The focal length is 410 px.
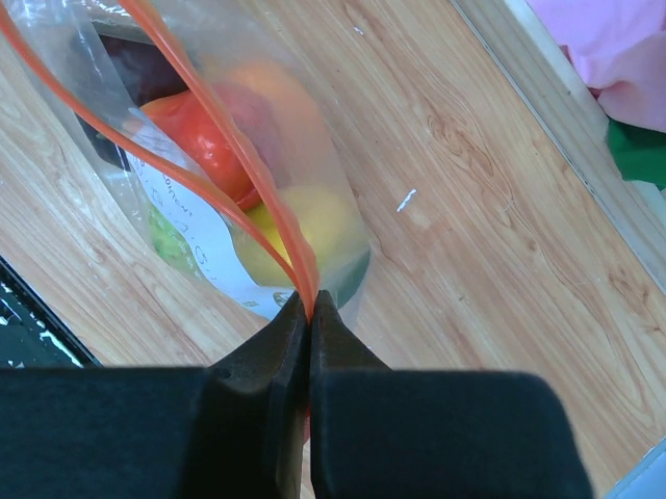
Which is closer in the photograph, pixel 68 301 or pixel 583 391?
pixel 68 301

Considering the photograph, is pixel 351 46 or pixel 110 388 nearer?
pixel 110 388

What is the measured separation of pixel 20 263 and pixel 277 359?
1.113 ft

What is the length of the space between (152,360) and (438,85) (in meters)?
0.352

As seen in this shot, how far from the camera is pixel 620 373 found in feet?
1.361

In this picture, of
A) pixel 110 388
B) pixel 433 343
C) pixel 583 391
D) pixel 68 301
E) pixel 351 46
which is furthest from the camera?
pixel 583 391

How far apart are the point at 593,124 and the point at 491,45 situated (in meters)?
0.114

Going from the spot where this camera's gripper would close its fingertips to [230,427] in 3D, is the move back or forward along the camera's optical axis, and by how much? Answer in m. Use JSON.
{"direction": "back", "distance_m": 0.106}

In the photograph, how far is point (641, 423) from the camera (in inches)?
16.58

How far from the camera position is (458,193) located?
379 millimetres

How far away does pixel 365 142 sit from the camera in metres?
0.363

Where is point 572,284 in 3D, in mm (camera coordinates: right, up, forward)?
(243, -38, 402)

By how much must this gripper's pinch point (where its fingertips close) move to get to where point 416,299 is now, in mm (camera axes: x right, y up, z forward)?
(87, -30, 228)

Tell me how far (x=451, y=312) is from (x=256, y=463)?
13.88 inches

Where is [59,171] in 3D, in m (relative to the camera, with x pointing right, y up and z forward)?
(-0.219, 0.061, 0.325)

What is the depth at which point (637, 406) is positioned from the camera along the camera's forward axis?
42.0 cm

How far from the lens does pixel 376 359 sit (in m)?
0.083

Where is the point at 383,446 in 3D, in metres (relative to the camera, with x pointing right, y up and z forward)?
(0.004, -0.015, 0.030)

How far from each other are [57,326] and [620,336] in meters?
0.532

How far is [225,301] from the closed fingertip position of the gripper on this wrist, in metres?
0.219

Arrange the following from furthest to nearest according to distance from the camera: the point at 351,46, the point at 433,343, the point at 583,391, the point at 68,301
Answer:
1. the point at 583,391
2. the point at 433,343
3. the point at 351,46
4. the point at 68,301

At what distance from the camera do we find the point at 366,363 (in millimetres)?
81

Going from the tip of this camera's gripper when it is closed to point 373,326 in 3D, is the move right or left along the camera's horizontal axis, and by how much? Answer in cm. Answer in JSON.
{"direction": "right", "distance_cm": 4.6}

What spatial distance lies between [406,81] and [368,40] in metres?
0.049

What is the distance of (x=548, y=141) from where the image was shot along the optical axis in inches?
15.38

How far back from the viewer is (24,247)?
323 mm
